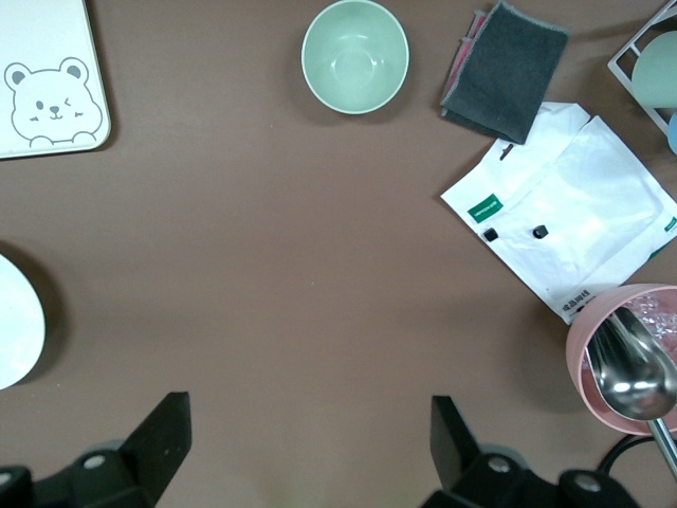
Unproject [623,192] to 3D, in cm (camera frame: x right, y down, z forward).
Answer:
(36.8, -8.3, 52.8)

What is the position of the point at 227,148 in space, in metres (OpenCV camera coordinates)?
(-0.145, -0.138, 0.525)

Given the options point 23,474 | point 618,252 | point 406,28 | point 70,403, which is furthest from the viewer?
point 70,403

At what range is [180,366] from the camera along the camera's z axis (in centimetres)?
59.3

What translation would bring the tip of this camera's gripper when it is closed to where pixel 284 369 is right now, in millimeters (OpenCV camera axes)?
(-72, 105, 429)

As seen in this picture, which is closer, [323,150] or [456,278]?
[323,150]

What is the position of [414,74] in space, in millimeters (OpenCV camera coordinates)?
(90, -224, 504)

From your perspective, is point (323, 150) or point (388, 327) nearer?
point (323, 150)

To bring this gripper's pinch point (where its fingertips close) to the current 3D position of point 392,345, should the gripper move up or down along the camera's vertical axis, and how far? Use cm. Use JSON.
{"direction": "down", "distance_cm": 6.8}

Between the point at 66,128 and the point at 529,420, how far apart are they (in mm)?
760

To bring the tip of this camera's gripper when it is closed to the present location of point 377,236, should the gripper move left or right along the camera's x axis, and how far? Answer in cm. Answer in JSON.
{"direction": "right", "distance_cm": 5.9}

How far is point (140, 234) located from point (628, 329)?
65.2cm

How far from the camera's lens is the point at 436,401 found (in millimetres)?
144

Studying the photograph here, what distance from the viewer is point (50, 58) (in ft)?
1.641

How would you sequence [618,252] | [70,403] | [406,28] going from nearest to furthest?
[406,28]
[618,252]
[70,403]

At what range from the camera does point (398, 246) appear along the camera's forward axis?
21.73 inches

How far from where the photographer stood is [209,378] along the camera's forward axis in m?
0.597

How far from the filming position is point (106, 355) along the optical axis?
0.589 metres

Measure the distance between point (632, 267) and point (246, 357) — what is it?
1.789ft

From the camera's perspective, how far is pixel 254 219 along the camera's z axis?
1.787 ft

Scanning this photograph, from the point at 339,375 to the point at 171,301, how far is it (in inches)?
10.20

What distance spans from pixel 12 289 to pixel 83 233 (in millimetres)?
125

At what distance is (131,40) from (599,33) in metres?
0.571

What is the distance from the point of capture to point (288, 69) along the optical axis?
1.653 feet

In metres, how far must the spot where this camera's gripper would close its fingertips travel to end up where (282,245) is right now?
0.401

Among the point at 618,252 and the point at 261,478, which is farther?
the point at 261,478

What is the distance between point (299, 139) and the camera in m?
0.522
